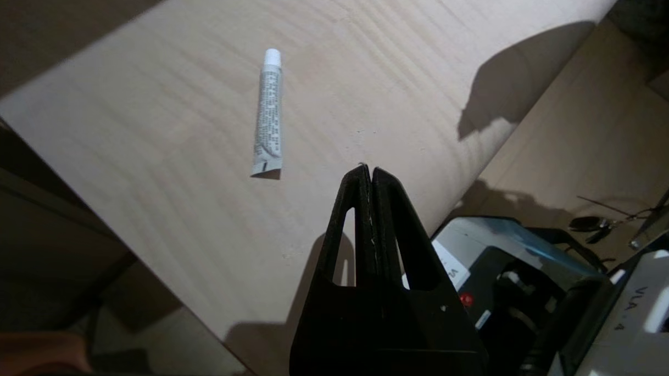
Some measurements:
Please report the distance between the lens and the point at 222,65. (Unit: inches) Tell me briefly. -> Estimated at 7.8 inches.
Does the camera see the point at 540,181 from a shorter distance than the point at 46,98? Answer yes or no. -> No.
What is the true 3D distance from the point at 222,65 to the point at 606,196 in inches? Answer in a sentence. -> I'd say 49.7 inches.
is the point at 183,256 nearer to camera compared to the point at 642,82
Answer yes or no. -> Yes.
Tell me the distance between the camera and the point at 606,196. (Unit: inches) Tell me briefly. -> Approximately 42.6 inches.
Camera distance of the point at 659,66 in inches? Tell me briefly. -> Estimated at 48.3 inches.
